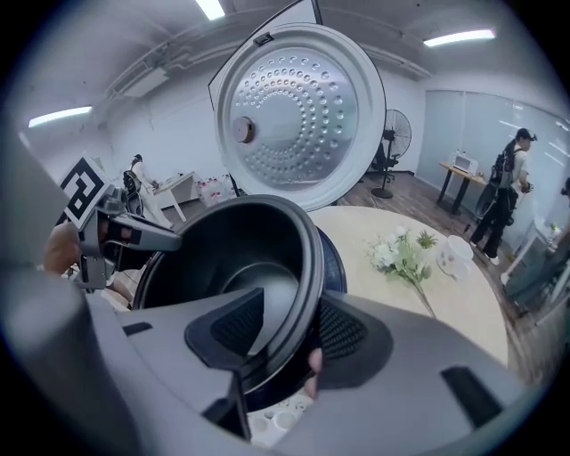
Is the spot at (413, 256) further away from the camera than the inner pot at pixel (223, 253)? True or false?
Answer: True
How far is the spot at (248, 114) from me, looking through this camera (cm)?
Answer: 16.7 centimeters
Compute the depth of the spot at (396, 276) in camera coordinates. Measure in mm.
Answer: 300 millimeters
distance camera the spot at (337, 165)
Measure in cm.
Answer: 15.2 centimeters
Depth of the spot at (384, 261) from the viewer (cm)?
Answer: 30.2 centimeters
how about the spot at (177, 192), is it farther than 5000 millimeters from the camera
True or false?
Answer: False
